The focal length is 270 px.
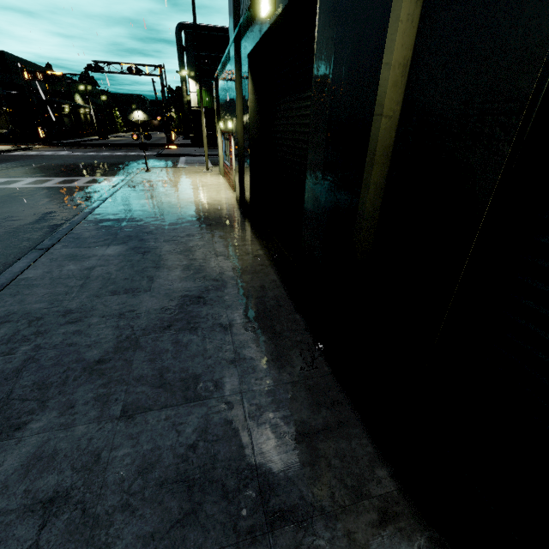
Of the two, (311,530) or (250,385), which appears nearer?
(311,530)

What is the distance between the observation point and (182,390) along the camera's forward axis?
309 cm

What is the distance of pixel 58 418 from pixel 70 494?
33.2 inches

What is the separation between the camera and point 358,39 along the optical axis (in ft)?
7.72

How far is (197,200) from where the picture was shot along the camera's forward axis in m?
11.1

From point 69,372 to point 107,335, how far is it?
0.67 metres

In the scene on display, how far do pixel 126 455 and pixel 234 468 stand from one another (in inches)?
38.8

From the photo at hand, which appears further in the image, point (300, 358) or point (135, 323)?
point (135, 323)

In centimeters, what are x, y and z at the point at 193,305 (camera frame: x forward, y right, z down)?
(456, -135, 52)

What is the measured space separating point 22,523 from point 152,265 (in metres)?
4.38

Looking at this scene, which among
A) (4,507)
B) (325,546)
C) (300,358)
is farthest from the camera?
(300,358)

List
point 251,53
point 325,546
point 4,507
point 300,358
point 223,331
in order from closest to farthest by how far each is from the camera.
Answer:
point 325,546, point 4,507, point 300,358, point 223,331, point 251,53

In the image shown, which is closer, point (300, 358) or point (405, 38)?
point (405, 38)

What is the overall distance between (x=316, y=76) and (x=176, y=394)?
4326mm

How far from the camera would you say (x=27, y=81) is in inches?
1462

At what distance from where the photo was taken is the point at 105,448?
252cm

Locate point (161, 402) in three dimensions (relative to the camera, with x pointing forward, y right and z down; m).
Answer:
(2.95, -1.21, 1.38)

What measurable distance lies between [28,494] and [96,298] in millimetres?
3041

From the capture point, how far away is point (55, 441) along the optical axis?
2.56m

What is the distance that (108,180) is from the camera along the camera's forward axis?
16.1 m

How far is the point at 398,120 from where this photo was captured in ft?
7.47

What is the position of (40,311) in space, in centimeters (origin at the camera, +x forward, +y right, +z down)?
(432, -368, 59)

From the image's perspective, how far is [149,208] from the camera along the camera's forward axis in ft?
32.2
